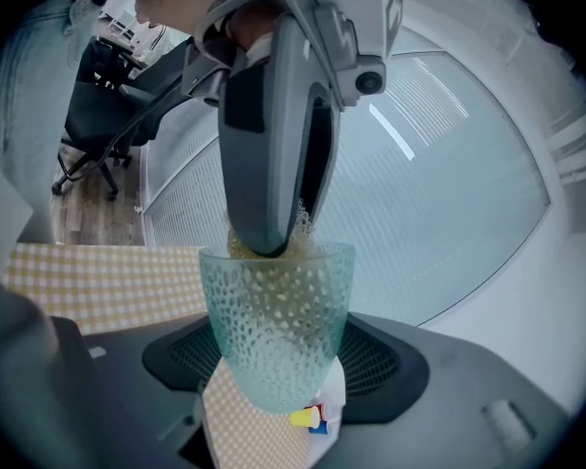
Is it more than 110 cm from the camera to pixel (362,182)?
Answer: no
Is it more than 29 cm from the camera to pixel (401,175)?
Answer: yes
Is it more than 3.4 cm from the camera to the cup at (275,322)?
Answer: yes
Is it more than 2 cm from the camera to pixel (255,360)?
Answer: yes
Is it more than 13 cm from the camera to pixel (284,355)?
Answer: no
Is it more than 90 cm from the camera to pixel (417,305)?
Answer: no
